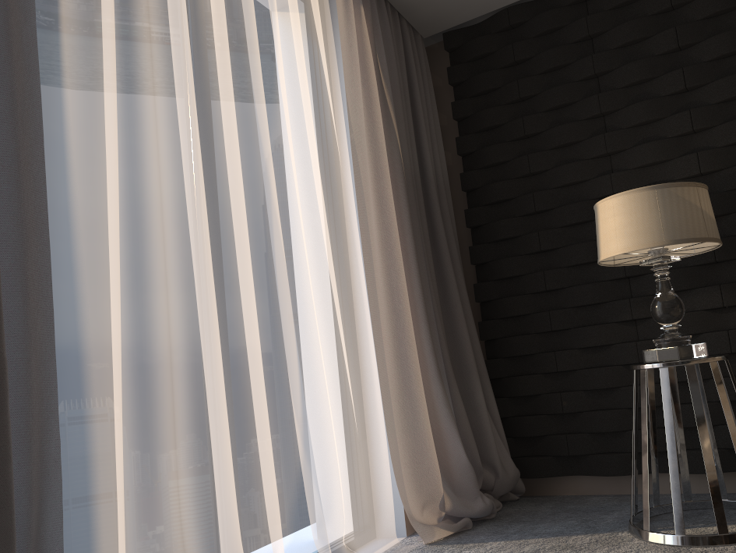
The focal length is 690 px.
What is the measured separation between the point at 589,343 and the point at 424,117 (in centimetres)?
145

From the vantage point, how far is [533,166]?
11.1ft

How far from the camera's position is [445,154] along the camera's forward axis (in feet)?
12.4

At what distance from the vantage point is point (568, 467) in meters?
3.21

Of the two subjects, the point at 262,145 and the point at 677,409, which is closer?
the point at 262,145

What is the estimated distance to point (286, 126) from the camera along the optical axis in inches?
94.7

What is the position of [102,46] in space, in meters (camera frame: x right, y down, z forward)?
(-0.62, -0.54, 1.71)

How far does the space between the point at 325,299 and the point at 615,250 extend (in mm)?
1074

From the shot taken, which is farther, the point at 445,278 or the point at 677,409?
the point at 445,278

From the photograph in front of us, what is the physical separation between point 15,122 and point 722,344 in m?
2.65

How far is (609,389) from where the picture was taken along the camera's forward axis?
3.11 m

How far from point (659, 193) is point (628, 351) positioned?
0.95 meters

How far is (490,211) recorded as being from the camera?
11.6 ft

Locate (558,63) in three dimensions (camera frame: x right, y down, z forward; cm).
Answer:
(95, -106, 332)

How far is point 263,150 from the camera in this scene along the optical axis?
223 centimetres

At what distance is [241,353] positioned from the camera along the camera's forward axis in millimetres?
1994

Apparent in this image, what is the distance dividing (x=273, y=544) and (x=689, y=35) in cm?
270

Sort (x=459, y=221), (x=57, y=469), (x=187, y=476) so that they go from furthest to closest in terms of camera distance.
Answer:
(x=459, y=221), (x=187, y=476), (x=57, y=469)

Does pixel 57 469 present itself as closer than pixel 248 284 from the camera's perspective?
Yes

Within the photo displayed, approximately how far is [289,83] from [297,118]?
13cm

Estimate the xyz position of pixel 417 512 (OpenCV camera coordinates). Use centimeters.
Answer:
(20, 96, 278)

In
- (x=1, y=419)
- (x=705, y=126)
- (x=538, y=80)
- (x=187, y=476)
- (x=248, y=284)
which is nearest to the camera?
(x=1, y=419)

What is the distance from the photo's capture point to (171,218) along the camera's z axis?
1.88 meters
